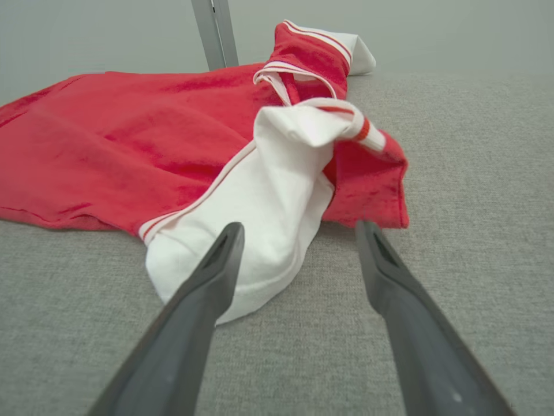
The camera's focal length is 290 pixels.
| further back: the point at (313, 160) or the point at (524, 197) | point at (524, 197) |
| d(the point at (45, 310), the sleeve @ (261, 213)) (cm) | 12.4 |
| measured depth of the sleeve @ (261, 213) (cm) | 12.8 |
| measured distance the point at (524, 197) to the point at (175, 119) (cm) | 24.6 |
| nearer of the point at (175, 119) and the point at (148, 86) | point at (175, 119) |
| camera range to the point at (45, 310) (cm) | 14.7 |
